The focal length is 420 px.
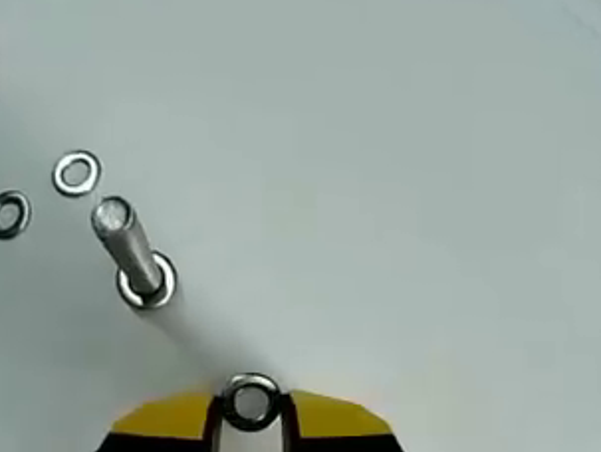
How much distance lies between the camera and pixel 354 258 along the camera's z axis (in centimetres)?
14.6

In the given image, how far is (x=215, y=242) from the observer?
138 mm

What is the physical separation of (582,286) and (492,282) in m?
0.059

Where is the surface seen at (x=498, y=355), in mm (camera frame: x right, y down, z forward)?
(78, 50, 144)

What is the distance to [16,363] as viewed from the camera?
0.108m

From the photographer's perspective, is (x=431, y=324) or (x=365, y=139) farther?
(x=365, y=139)

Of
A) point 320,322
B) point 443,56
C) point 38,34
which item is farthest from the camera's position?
point 443,56

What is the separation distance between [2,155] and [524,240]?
219 mm

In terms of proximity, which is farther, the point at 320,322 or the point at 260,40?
the point at 260,40

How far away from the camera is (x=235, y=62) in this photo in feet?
0.553

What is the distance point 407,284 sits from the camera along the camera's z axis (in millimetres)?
147

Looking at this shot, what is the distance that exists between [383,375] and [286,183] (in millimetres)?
76

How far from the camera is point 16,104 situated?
0.461ft

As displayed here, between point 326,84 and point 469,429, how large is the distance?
14.9cm

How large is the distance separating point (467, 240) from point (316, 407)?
0.096 metres

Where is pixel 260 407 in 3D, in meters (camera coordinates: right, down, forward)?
(-0.011, 0.055, 0.119)

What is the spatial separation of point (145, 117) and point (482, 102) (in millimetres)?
160

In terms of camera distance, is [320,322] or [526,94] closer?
[320,322]

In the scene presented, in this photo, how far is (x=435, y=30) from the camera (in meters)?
0.207

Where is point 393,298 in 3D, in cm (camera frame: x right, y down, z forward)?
(3.3, 2.5, 14.4)

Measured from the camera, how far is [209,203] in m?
0.142

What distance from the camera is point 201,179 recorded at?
0.477 feet

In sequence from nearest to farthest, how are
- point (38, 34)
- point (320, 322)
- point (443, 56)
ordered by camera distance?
point (320, 322)
point (38, 34)
point (443, 56)
